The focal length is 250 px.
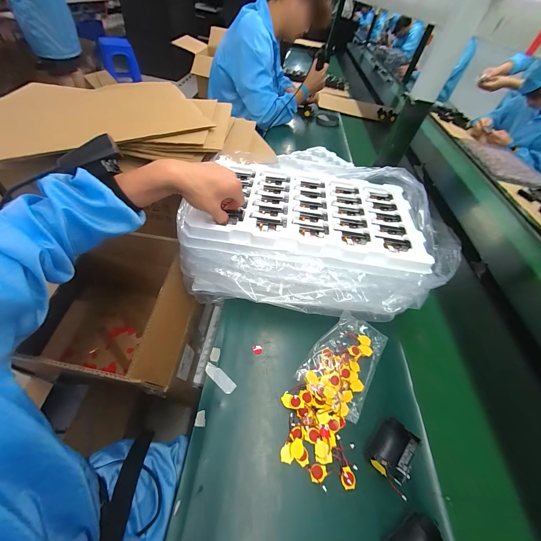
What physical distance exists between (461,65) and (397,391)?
2.69 metres

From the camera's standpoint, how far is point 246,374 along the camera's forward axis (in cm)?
41.9

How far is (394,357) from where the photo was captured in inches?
17.85

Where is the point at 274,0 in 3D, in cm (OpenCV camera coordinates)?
(1.6, -109.6, 99.5)

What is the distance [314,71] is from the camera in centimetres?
104.5

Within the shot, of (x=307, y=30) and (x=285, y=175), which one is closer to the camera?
(x=285, y=175)

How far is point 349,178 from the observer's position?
56.7 centimetres

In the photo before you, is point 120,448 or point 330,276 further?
point 120,448

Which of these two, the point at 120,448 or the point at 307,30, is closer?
the point at 120,448

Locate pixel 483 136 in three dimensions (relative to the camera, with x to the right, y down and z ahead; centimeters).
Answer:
(118.4, -74.6, 136.3)

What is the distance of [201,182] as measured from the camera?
0.35 meters

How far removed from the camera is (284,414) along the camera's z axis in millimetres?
385

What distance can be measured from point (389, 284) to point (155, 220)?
0.63 meters

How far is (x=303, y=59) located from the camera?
2.05 m

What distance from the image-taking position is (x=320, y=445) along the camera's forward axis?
14.22 inches

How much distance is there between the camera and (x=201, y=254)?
432 mm

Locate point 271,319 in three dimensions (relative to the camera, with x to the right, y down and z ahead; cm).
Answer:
(0.2, 9.7, 48.1)

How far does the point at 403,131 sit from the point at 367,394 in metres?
0.56

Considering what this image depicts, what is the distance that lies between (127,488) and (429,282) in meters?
0.61

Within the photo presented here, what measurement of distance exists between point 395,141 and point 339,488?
0.67 m

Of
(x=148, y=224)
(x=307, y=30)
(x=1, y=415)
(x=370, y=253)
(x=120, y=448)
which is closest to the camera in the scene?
(x=1, y=415)

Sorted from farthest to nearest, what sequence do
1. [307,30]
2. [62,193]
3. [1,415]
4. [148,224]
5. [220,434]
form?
[307,30] → [148,224] → [220,434] → [62,193] → [1,415]

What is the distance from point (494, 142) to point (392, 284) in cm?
149.0
